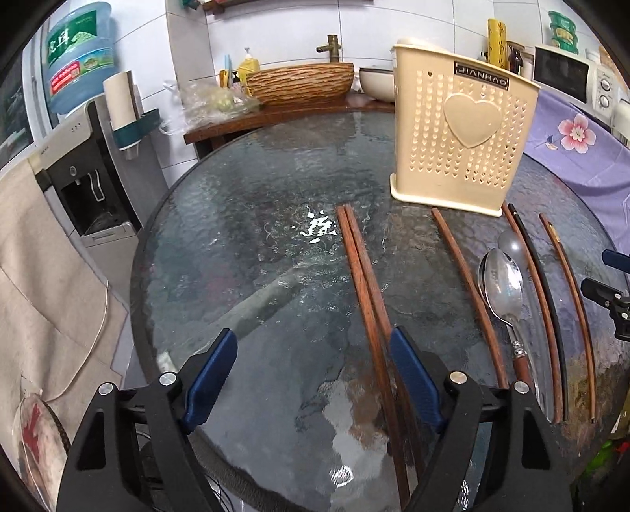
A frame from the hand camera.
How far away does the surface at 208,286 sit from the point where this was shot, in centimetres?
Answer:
~17.8 centimetres
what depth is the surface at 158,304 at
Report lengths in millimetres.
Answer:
~169 millimetres
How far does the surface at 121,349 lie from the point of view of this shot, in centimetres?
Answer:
~77.1 centimetres
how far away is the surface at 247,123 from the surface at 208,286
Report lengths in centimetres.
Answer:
~64.1 centimetres
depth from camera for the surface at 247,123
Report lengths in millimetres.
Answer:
~625 millimetres
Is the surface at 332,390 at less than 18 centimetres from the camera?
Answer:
yes
